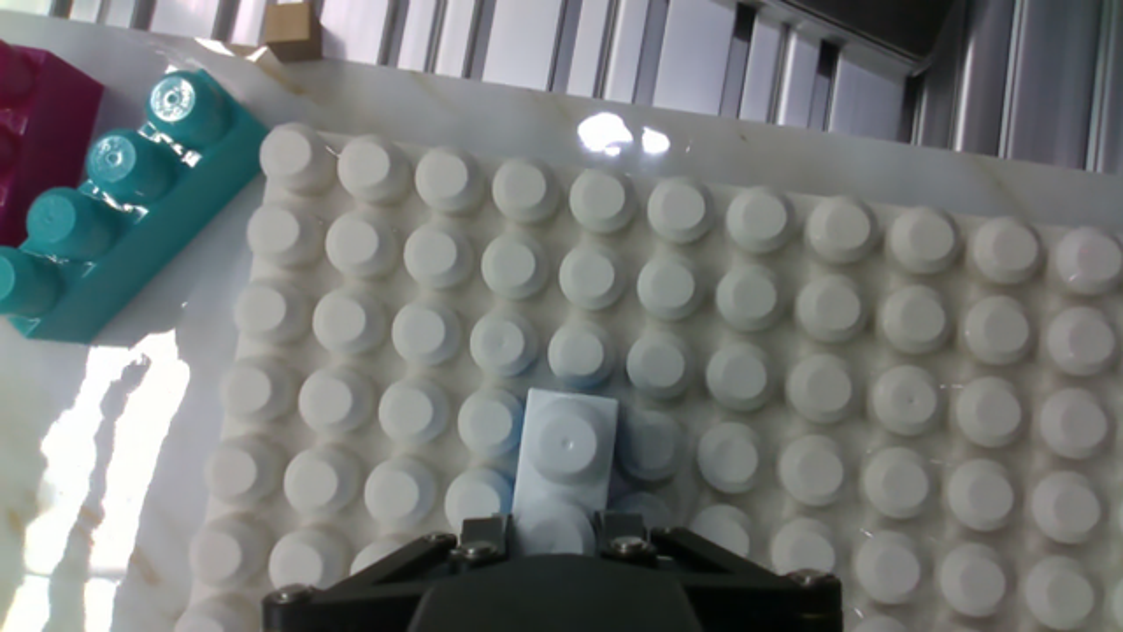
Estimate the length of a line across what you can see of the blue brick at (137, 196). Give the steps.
Physical size ≈ 12.2 cm
Edge pixels: (12, 322), (233, 101)
Size in the image = √((233 - 12)² + (322 - 101)²) = 313 px
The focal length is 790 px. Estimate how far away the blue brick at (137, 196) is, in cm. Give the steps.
Distance = focal length × physical size / size in the image = 790 × 12.2 / 313 = 30.8 cm
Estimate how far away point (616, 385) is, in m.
0.314
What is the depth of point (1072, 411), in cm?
30.2
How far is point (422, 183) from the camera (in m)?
0.316
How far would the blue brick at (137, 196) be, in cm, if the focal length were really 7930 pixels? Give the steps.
Distance = focal length × physical size / size in the image = 7930 × 12.2 / 313 = 309.1 cm
